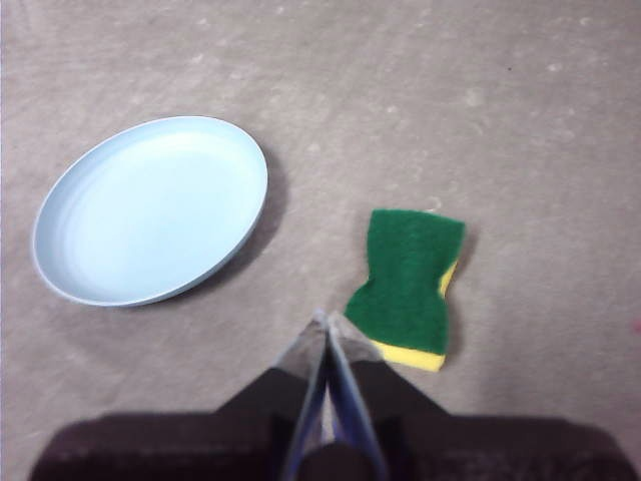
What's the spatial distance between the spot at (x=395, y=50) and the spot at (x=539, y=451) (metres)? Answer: Approximately 0.50 metres.
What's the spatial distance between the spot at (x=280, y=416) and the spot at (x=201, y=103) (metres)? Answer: Approximately 0.47 metres.
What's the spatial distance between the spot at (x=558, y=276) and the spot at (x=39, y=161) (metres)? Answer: Approximately 0.49 metres.
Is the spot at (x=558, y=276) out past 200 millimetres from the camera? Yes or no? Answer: yes
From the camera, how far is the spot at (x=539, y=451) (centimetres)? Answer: Roughly 5 centimetres.
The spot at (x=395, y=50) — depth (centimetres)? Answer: 49 centimetres or so.
